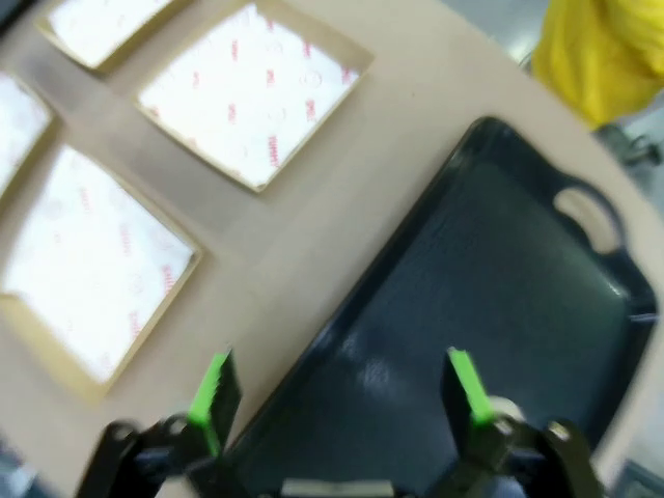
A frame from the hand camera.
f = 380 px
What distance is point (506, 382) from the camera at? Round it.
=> Roughly 27 cm.
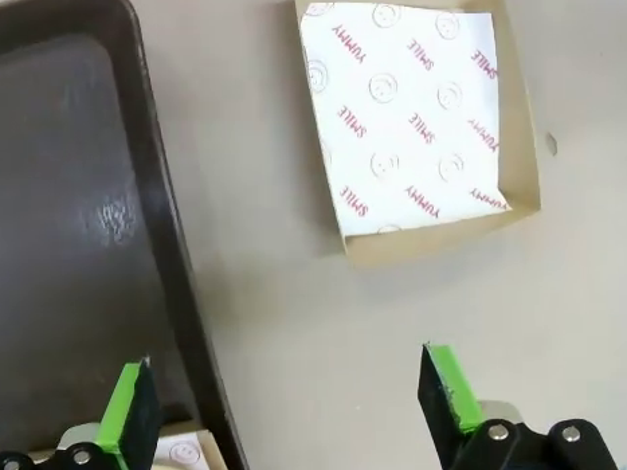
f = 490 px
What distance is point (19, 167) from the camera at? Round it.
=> Roughly 22 cm.
